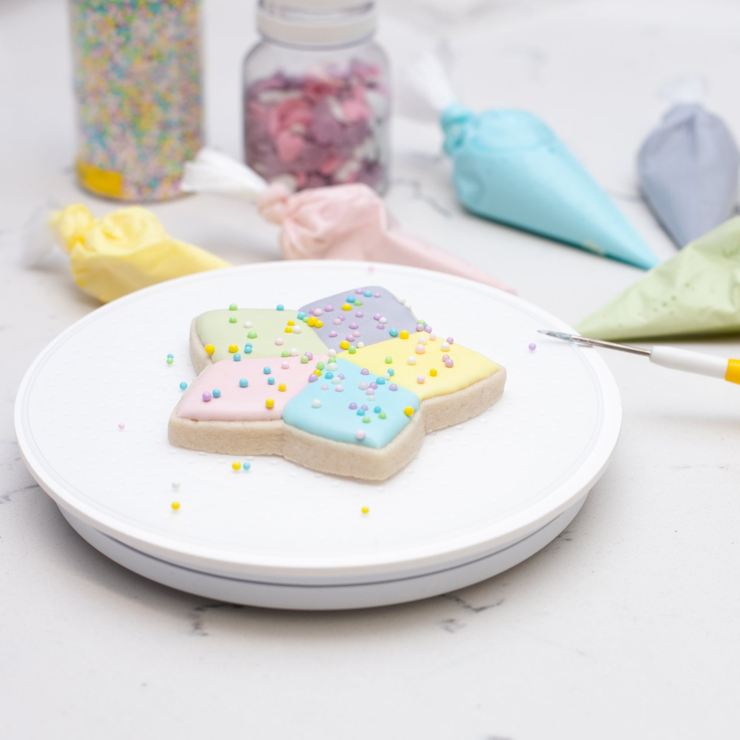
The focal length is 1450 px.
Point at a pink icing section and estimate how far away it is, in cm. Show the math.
Pixel: (250, 394)
Endpoints: (177, 409), (327, 363)
Apparent size = √((327 - 177)² + (409 - 363)²) = 157 px
Actual size ≈ 4.1 cm
Depth = focal length × actual size / apparent size = 1450 × 4.1 / 157 = 37.9 cm
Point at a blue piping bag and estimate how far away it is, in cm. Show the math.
Pixel: (525, 175)
Endpoints: (410, 75), (647, 268)
Apparent size = √((647 - 410)² + (268 - 75)²) = 306 px
Actual size ≈ 11.6 cm
Depth = focal length × actual size / apparent size = 1450 × 11.6 / 306 = 55.0 cm
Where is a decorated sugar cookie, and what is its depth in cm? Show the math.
Pixel: (328, 383)
Endpoints: (186, 389), (503, 380)
Apparent size = √((503 - 186)² + (389 - 380)²) = 317 px
Actual size ≈ 8.3 cm
Depth = focal length × actual size / apparent size = 1450 × 8.3 / 317 = 38.0 cm
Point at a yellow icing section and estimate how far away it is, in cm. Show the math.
Pixel: (424, 364)
Endpoints: (336, 355), (499, 368)
Apparent size = √((499 - 336)² + (368 - 355)²) = 164 px
Actual size ≈ 4.4 cm
Depth = focal length × actual size / apparent size = 1450 × 4.4 / 164 = 38.9 cm
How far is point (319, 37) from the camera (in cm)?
52.0
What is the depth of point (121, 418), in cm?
38.0
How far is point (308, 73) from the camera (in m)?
0.529
